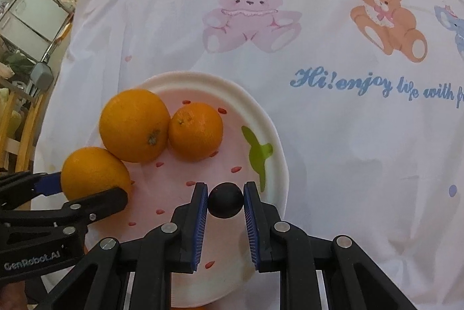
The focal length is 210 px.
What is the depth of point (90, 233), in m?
0.151
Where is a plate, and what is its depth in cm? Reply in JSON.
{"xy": [164, 183], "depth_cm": 17.2}
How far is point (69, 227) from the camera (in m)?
0.074
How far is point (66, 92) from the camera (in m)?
0.214
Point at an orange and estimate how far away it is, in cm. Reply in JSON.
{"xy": [134, 120], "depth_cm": 14.0}
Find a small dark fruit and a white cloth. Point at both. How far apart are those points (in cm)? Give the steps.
Small dark fruit: pixel (225, 200), depth ≈ 10.9 cm
White cloth: pixel (375, 157), depth ≈ 12.1 cm
Gap across the image ≈ 11.2 cm
Depth gap = 12.1 - 10.9 = 1.2 cm
Total distance = sqrt(gap across the image^2 + depth gap^2) = sqrt(11.2^2 + 1.2^2) = 11.3 cm
